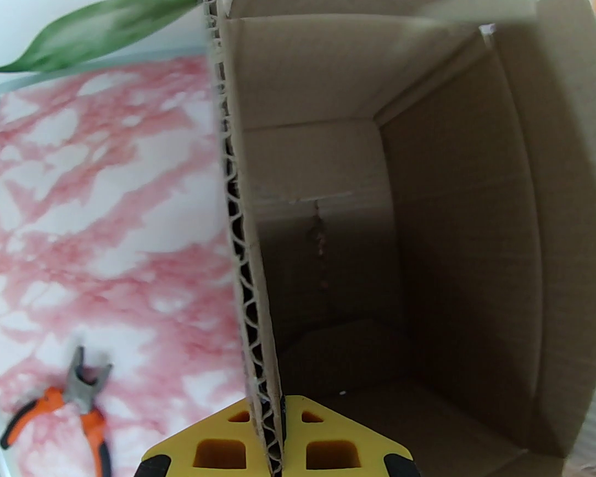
ok so the spot at pixel 486,211 and the spot at pixel 525,44, which one is further away from the camera in this shot
Reply in plain English. The spot at pixel 486,211 is the farther one.
Guess how far the spot at pixel 6,115 is from the lens. Roughly is fine. Reply in plain English. Looks like 28 centimeters.
depth from camera for the spot at pixel 461,175
Roughly is fine. Reply in plain English. Roughly 20 centimeters.
Work out how far the spot at pixel 376,455 is from the camera's viewpoint. Roughly is fine. Reply in plain English. Maybe 6 centimeters.
Is it the spot at pixel 563,128 or the spot at pixel 59,40 that's closer to the camera? Reply in plain English. The spot at pixel 563,128 is closest.
Straight-line distance, the spot at pixel 461,175 to the spot at pixel 525,44? Roughly is fine. Reply in plain English. 9 centimeters or so.
Let me check the distance from the spot at pixel 563,128 to the spot at pixel 376,455. Roughly is fine. Reply in plain English. They're about 16 centimeters apart.
